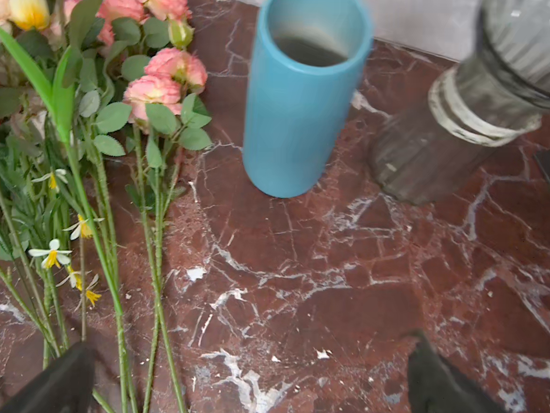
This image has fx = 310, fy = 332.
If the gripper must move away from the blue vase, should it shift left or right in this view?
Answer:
Left
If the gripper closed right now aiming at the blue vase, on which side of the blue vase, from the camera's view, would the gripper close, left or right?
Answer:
Left
